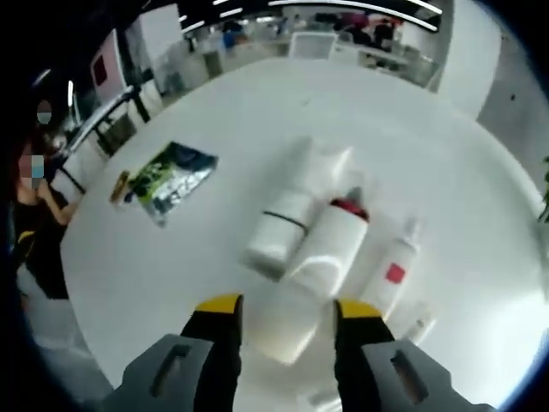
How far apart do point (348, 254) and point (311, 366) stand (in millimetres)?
97

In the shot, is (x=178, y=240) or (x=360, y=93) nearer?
(x=178, y=240)

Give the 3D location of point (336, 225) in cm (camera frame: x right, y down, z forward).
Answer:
(3.8, 0.8, 13.1)

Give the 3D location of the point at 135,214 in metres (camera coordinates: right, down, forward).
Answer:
(-0.213, -0.001, 0.197)

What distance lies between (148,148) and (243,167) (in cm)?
25.3

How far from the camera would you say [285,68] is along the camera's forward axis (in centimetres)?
50.5

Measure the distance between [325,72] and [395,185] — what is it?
0.511m

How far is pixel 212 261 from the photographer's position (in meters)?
0.160

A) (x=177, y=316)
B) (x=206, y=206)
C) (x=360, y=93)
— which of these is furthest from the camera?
(x=360, y=93)

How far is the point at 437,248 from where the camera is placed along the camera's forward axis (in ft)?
0.487

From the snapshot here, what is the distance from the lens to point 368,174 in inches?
8.07

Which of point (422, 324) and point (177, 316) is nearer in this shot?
point (422, 324)

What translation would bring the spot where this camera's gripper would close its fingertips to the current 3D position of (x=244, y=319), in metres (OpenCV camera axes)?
(-0.045, 0.032, 0.004)

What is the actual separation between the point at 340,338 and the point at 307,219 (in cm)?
9.6

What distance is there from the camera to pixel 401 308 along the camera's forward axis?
12.4cm

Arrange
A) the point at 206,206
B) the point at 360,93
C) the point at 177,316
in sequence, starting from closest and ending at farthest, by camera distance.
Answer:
the point at 177,316, the point at 206,206, the point at 360,93

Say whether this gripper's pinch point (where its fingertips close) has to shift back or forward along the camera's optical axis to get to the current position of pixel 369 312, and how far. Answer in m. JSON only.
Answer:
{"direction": "back", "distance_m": 0.047}

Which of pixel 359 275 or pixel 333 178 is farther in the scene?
pixel 333 178

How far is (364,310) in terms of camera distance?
0.083 m

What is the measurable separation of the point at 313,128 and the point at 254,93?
0.223m

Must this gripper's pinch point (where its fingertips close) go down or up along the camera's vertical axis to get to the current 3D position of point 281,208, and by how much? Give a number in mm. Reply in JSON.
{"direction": "up", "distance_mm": 61}

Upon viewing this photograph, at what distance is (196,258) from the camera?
161 millimetres

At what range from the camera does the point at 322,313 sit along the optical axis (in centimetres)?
10.4

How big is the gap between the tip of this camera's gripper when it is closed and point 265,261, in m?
0.034

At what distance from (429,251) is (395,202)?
0.069m

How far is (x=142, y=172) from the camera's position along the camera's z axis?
0.238 m

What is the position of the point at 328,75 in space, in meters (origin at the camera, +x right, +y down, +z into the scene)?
(0.139, -0.441, 0.441)
